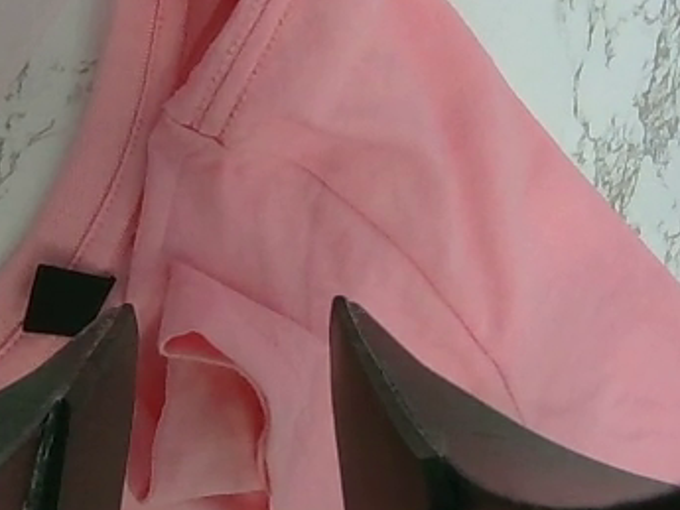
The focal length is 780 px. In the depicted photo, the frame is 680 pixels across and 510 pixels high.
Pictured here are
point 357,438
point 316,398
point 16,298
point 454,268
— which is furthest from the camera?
point 454,268

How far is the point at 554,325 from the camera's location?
0.287m

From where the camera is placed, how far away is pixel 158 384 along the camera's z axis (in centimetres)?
18.5

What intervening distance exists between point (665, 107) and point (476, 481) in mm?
258

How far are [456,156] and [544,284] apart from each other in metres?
0.072

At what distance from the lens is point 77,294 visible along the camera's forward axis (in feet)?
0.573

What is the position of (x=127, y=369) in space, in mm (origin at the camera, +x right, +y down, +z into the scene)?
(-37, 20, 132)

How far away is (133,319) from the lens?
0.136 metres

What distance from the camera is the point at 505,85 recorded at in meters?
0.242

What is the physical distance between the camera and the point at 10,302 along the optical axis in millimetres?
169

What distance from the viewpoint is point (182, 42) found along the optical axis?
0.177 meters

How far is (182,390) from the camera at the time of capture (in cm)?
18.5

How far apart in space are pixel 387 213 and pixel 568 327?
0.105 meters

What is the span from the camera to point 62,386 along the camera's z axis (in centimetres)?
9.7

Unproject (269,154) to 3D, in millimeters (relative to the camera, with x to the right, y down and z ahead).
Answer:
(-18, -25, 194)

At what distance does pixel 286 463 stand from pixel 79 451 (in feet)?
0.399

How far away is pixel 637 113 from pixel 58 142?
206mm

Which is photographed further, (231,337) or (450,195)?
(450,195)

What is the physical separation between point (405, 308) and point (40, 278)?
0.110m

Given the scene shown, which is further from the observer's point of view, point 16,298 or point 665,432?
point 665,432

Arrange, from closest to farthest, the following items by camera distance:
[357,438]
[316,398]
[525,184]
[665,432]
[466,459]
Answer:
[466,459] → [357,438] → [316,398] → [525,184] → [665,432]

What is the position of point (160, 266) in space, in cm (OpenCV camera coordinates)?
(-4.3, 0.3, 18.3)
